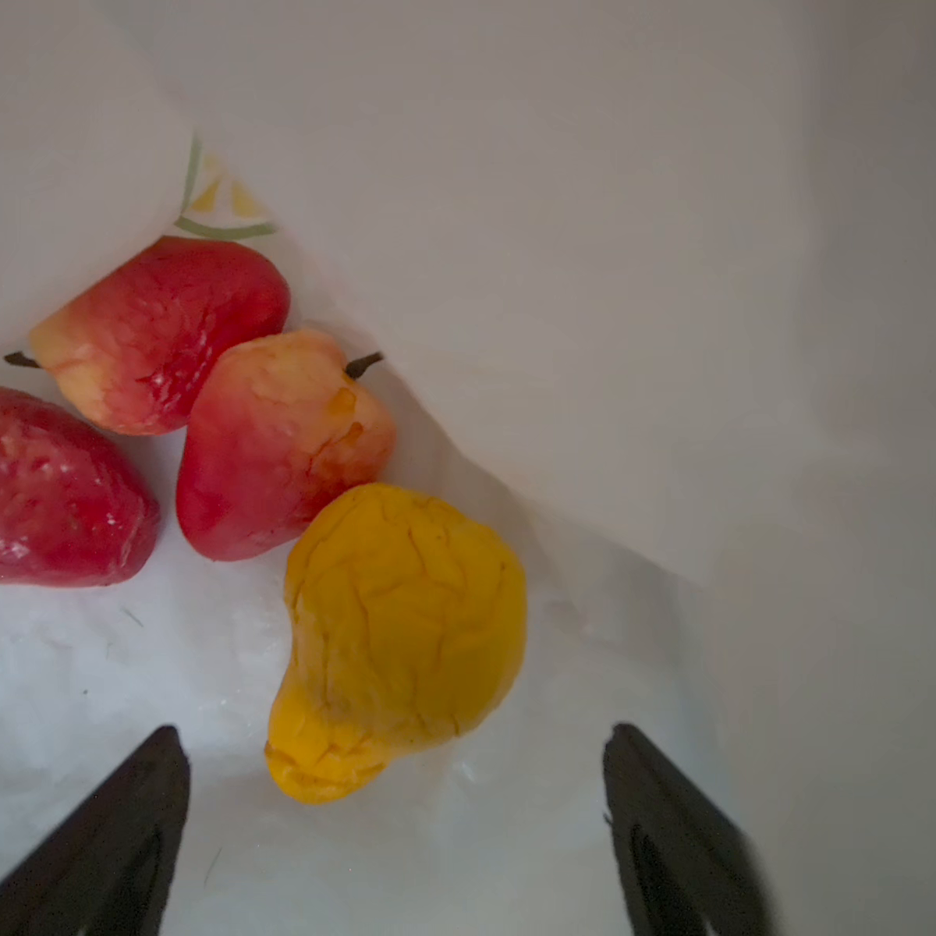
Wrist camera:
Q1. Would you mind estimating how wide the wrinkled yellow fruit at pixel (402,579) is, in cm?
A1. ~5.4 centimeters

